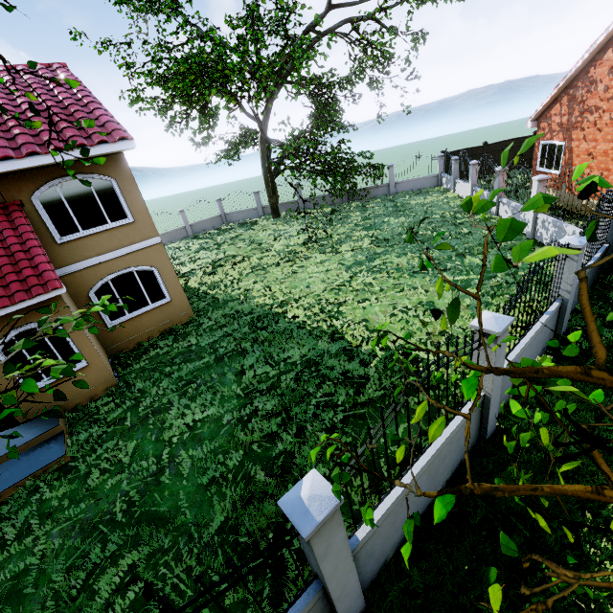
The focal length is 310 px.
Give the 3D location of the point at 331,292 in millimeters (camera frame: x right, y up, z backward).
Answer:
(991, 542, -11961)

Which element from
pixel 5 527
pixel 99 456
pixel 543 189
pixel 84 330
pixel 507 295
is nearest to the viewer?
pixel 5 527

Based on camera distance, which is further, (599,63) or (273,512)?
(599,63)

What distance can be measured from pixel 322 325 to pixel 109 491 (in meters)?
6.54

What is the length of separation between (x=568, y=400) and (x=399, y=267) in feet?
24.9

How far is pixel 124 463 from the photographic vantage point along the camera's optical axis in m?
6.73

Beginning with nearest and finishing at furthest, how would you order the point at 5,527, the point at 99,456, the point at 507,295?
the point at 5,527
the point at 99,456
the point at 507,295

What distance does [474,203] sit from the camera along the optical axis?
5.74 feet

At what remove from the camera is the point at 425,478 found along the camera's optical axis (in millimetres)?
4527

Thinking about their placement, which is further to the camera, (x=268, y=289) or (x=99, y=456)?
(x=268, y=289)

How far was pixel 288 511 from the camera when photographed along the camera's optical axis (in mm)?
2838

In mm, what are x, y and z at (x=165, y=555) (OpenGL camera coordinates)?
(-2371, -4172, -5145)

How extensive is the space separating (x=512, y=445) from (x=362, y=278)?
9823mm

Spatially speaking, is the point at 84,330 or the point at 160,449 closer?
the point at 160,449

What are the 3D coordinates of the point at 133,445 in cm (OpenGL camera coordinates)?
(-395, -318, -700)

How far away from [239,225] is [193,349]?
771 inches

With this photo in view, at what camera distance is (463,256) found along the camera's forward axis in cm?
1235

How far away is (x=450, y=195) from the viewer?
67.1ft

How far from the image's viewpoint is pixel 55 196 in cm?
884

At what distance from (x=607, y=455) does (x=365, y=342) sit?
5291 millimetres

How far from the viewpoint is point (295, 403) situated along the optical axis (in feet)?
23.2

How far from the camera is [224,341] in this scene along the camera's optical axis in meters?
10.1

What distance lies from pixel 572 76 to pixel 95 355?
20.6 m
